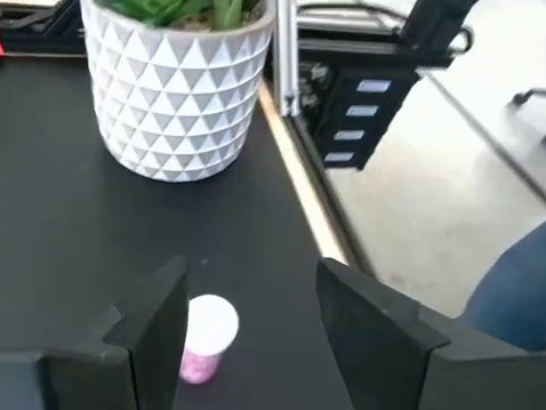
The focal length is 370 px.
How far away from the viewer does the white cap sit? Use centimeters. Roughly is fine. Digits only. 17
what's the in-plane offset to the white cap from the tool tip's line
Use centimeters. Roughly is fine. left: 1 and down: 5
